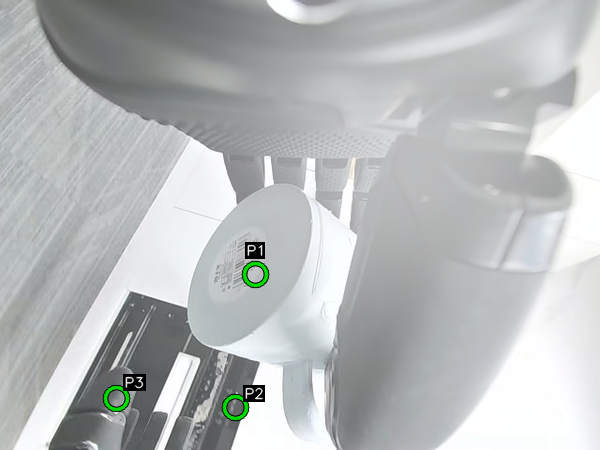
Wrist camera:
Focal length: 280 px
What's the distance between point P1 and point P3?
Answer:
Around 0.119 m.
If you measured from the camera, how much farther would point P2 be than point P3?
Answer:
Depth difference is 0.842 m.
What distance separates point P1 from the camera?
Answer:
0.097 m.
